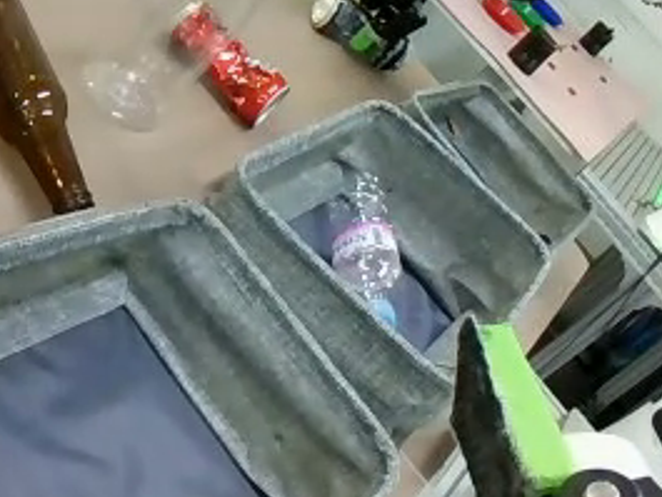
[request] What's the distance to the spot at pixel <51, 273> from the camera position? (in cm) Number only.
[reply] 50.6
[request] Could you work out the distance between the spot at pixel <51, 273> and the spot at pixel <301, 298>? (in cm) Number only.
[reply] 17.1
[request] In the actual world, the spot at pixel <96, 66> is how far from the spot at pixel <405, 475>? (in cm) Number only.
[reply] 40.6
